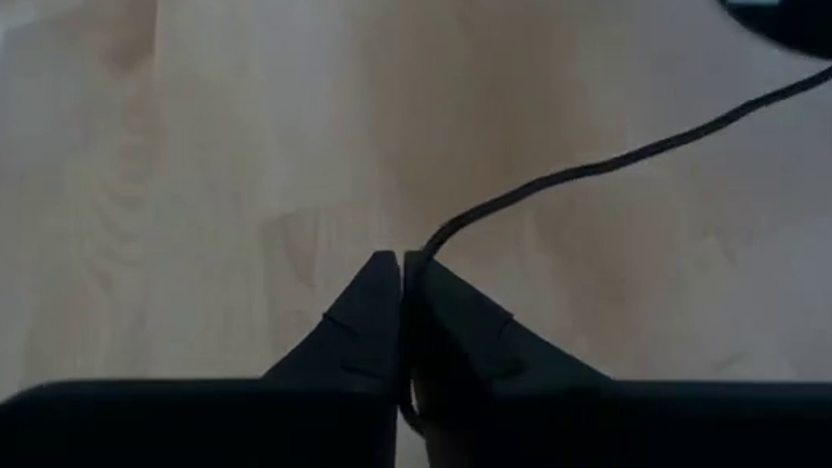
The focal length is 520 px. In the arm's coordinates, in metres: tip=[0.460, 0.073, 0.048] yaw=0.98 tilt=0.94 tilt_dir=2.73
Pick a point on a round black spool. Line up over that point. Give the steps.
Round black spool: pixel (828, 34)
Spot straight below the gripper: (424, 333)
Offset right in the picture ≈ 0.135 m
Offset up in the picture ≈ 0.086 m
Picture right, in the arm's axes = (cos(yaw), sin(yaw)) = (cos(0.98), sin(0.98)) = (0.557, 0.830)
Picture up, in the arm's axes = (-sin(yaw), cos(yaw)) = (-0.830, 0.557)
Move = offset right * picture right + offset up * picture up = 0.135 * (0.557, 0.830) + 0.086 * (-0.830, 0.557) = (0.004, 0.160) m
Goal = tip + move = (0.460, 0.073) + (0.004, 0.160) = (0.464, 0.233) m
Distance to move = sqrt(0.004^2 + 0.160^2) = 0.160 m
Already lined up (within 0.02 m)? 0.160 >= 0.02, so no
